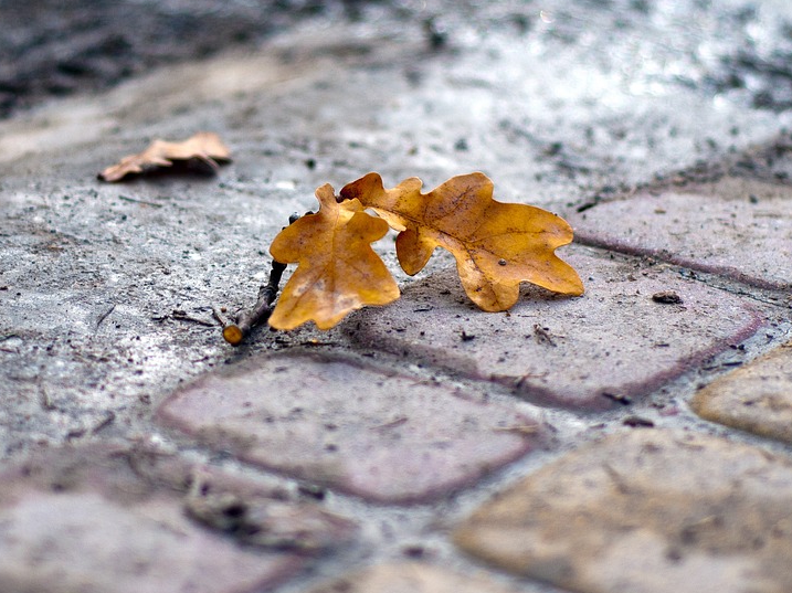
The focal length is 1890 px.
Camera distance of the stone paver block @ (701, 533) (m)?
0.549 m
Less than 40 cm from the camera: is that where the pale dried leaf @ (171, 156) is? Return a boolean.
False
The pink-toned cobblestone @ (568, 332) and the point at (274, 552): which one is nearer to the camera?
The point at (274, 552)
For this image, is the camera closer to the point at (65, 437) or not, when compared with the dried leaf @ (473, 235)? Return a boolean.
True
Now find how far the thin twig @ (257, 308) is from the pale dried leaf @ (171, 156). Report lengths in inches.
6.1 in
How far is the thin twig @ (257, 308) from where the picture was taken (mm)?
660 mm
